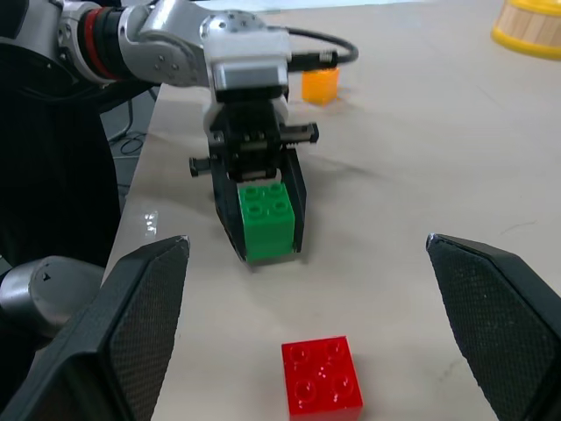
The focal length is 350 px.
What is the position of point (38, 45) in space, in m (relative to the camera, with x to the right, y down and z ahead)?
(-0.188, -0.130, 0.273)

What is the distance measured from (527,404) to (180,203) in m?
0.25

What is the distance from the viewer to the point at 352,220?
0.26 meters

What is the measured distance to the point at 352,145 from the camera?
32.4cm

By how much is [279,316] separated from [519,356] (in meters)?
0.15

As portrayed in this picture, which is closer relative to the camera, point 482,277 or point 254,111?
point 482,277

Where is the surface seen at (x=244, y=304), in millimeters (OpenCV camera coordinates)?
(-19, 58, 210)

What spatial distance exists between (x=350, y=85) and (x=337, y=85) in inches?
0.62

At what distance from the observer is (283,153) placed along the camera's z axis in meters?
0.24

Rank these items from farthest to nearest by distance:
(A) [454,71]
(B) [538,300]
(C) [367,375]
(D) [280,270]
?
1. (A) [454,71]
2. (D) [280,270]
3. (C) [367,375]
4. (B) [538,300]

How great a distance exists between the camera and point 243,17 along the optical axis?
0.813 feet

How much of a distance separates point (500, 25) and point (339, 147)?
0.40 meters

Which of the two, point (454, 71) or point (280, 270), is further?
point (454, 71)

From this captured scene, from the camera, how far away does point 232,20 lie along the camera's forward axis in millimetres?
245

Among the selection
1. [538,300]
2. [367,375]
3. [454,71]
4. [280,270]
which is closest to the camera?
[538,300]

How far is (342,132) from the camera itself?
342 millimetres

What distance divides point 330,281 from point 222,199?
0.09m

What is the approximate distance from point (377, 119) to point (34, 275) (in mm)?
364

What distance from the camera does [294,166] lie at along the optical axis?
0.24 metres

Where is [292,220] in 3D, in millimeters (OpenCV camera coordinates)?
(10, 7, 198)

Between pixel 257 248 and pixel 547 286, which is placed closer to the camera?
pixel 547 286

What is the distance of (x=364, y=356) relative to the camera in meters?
0.18

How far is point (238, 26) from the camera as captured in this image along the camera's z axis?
0.24m
